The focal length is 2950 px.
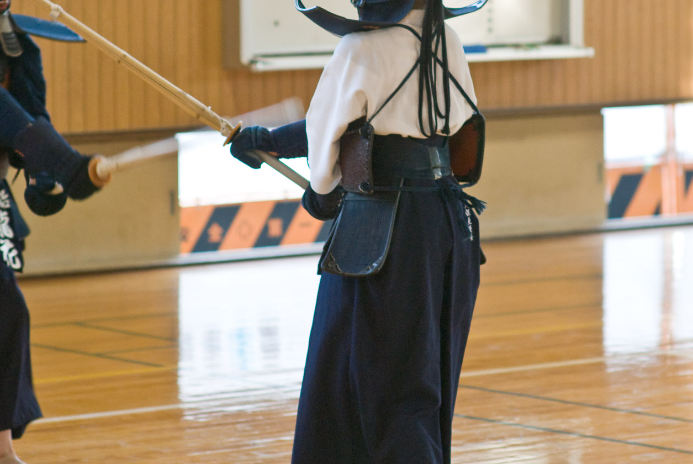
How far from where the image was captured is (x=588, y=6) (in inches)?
766

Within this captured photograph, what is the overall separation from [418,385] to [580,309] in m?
7.44

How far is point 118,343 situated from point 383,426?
19.7 feet

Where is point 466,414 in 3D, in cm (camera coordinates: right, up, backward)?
(40, -60, -975)

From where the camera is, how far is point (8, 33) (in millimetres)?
7974

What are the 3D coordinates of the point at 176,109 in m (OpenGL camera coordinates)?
(-0.97, 0.70, -16.90)

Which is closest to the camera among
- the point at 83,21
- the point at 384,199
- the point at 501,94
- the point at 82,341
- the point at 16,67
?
the point at 384,199

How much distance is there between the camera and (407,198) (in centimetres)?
674

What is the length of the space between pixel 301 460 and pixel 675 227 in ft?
45.5

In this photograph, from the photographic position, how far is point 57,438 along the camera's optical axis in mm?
9158

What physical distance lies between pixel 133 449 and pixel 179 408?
119 centimetres

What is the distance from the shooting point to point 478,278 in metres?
7.00

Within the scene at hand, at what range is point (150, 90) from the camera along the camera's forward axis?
16509 millimetres

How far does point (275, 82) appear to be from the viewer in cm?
1736

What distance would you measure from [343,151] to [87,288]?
8.84 metres

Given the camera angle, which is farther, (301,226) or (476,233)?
(301,226)

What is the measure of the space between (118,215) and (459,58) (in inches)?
387

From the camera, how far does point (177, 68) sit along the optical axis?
16.7 m

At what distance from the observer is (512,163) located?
19.1 metres

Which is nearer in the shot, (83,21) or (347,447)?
(347,447)

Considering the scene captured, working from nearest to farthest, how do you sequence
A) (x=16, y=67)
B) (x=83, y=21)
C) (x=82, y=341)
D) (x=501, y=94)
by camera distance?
(x=16, y=67) < (x=82, y=341) < (x=83, y=21) < (x=501, y=94)

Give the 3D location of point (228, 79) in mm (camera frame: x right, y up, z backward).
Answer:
(-683, 882, -17046)
